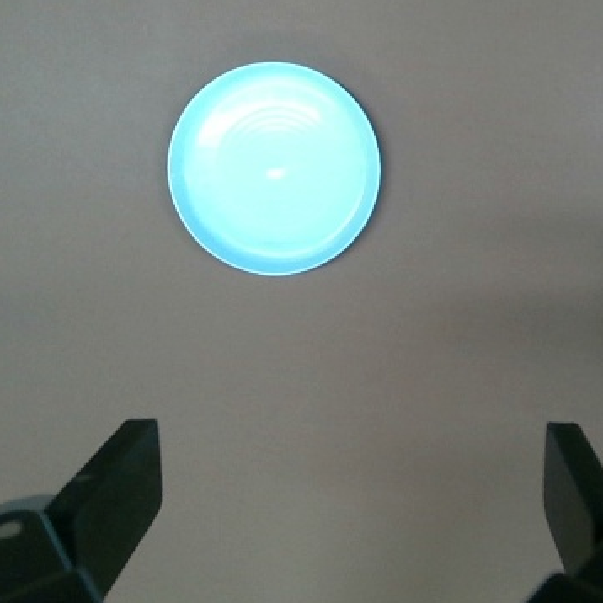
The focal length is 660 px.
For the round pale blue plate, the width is 7.4 inches.
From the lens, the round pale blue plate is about 22.9 inches away.
